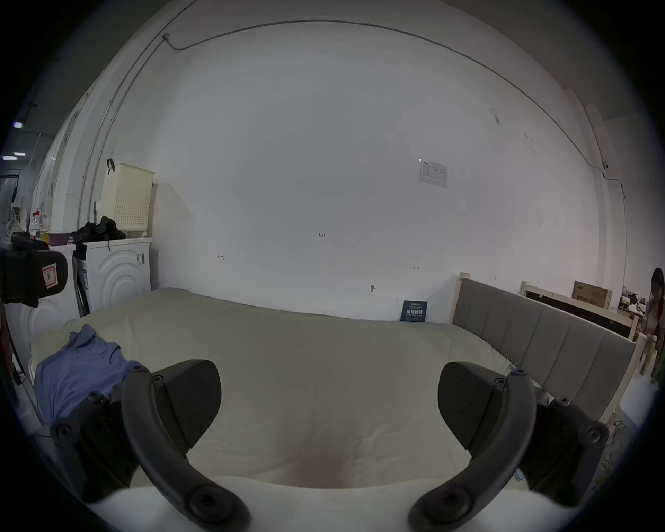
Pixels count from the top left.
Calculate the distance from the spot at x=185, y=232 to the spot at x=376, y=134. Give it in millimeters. about 1435 mm
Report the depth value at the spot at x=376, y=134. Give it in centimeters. about 105.0 cm
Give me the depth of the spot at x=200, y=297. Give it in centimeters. about 107.0 cm
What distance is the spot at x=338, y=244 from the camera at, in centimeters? about 113.8 cm
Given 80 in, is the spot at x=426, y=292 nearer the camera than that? yes
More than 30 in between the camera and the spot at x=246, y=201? yes
